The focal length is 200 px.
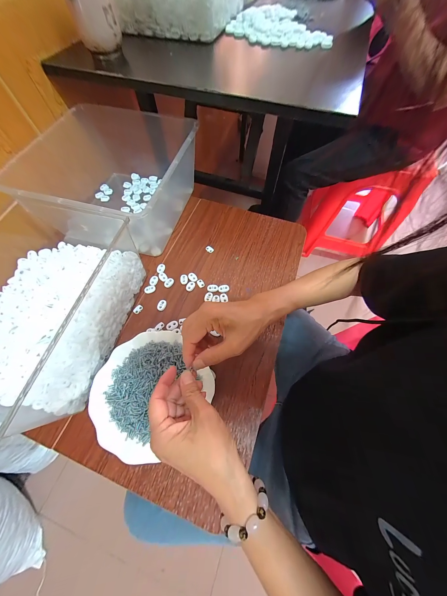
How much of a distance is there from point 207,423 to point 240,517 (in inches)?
3.22

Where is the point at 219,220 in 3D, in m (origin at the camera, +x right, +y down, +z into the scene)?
(-0.009, -0.191, 0.493)

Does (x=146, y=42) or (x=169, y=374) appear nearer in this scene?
(x=169, y=374)

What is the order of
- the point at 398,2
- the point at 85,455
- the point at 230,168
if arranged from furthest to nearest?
the point at 230,168, the point at 398,2, the point at 85,455

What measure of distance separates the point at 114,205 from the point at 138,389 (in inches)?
18.10

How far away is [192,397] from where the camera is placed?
225 mm

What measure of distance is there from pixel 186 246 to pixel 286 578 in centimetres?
48.8

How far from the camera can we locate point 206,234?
0.478m

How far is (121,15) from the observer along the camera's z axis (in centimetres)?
42.4

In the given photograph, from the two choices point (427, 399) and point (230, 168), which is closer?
point (427, 399)

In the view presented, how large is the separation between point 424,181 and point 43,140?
1.119 metres

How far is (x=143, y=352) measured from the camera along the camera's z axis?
0.340 meters

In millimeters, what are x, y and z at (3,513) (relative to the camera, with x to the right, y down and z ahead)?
(-624, 613, 566)

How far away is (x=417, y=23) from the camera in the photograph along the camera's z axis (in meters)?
0.460

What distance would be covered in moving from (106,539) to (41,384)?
2.333ft

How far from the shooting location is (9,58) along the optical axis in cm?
35.8

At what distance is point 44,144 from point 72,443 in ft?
1.869

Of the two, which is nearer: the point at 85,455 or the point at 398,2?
the point at 85,455

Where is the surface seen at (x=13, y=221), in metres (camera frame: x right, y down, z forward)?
(-0.425, -0.156, 0.404)

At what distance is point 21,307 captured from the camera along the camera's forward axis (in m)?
0.330

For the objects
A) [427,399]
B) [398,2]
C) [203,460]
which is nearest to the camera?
[203,460]

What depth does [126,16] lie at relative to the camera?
1.395ft

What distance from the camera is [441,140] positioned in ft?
1.968
